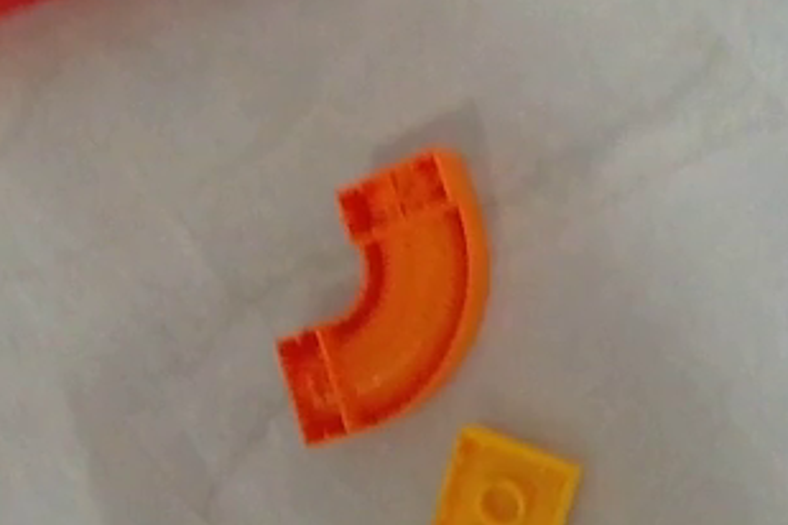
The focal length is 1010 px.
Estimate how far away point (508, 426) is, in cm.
26.9
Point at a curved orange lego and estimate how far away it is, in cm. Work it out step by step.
Pixel: (365, 368)
Endpoints: (336, 440), (452, 154)
Apparent size = sqrt((452 - 336)^2 + (440 - 154)^2) = 309 px
Physical size: about 8.3 cm
Depth = focal length * physical size / apparent size = 1010 * 8.3 / 309 = 27.1 cm
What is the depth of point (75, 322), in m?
0.342
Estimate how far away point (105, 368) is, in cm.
33.6
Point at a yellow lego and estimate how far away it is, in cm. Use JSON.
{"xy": [506, 495], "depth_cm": 26.0}
